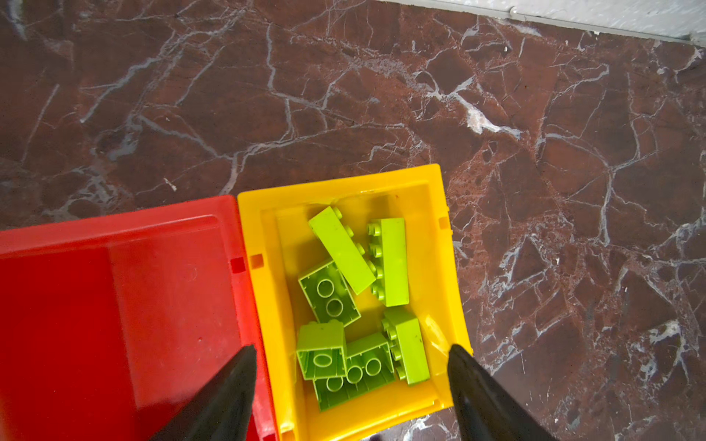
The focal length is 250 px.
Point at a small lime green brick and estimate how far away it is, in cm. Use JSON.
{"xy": [400, 323], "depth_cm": 19.4}
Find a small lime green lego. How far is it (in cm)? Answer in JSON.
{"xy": [334, 235], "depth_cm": 18.4}
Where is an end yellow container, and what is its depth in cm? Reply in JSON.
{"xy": [420, 187], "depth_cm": 15.6}
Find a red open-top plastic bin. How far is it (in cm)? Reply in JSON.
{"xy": [128, 313], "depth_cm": 18.3}
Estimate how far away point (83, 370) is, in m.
0.141
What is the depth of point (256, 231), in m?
0.131
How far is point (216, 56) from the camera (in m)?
0.201
